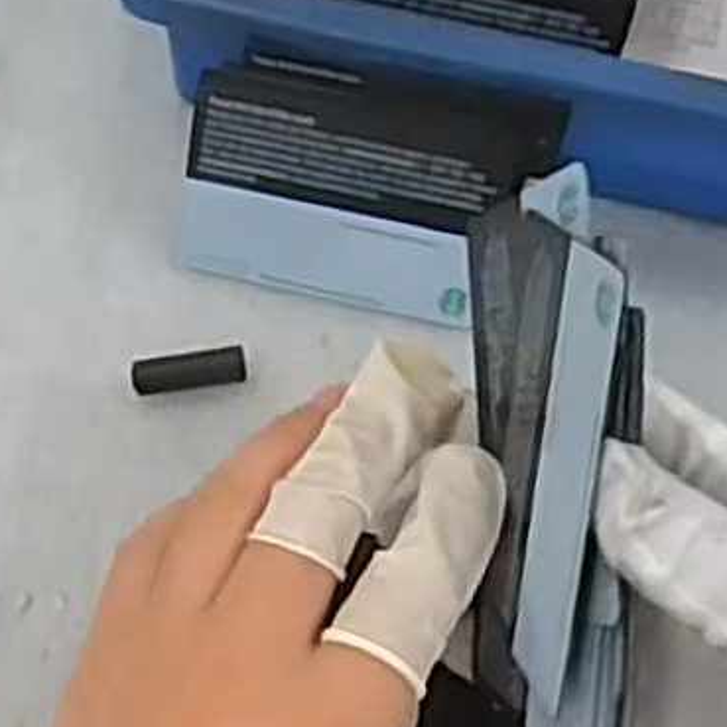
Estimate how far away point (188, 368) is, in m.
0.360
